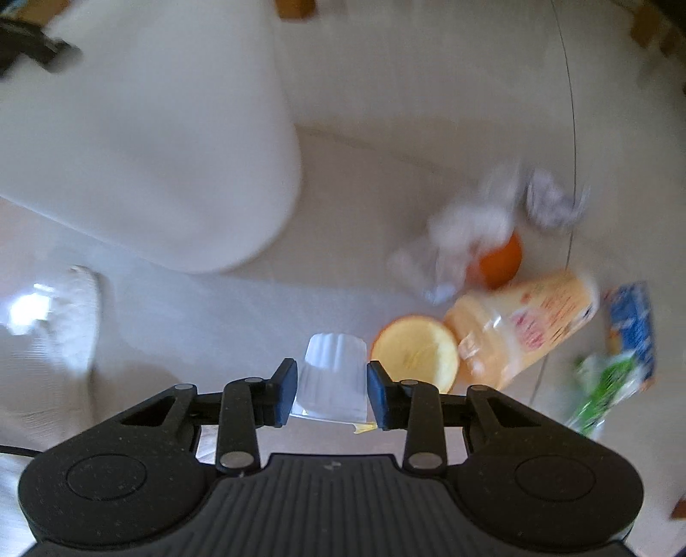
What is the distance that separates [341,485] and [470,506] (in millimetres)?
24

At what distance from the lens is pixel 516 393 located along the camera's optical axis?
28.8cm

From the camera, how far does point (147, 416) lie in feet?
0.24

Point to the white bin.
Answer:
[141,141]

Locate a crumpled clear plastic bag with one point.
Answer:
(454,240)

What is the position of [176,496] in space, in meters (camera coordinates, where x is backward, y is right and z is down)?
(-0.042, -0.030, 0.036)

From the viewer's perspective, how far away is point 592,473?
42 mm

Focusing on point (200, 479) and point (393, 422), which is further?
point (393, 422)

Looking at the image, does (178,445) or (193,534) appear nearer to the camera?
(193,534)

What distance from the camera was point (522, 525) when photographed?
1.40 inches

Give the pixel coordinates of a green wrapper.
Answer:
(600,394)

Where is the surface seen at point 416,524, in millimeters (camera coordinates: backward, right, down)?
(-40, 11, 37)

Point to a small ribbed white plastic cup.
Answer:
[332, 377]

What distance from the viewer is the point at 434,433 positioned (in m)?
0.07

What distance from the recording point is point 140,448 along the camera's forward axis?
0.172ft

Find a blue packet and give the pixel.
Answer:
[634,321]

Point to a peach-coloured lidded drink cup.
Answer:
(527, 325)

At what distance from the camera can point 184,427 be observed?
6.9cm

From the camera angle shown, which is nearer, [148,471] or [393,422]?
[148,471]

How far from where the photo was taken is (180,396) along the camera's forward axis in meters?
0.08

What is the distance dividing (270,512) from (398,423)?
65 mm

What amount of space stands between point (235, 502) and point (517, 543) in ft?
0.15
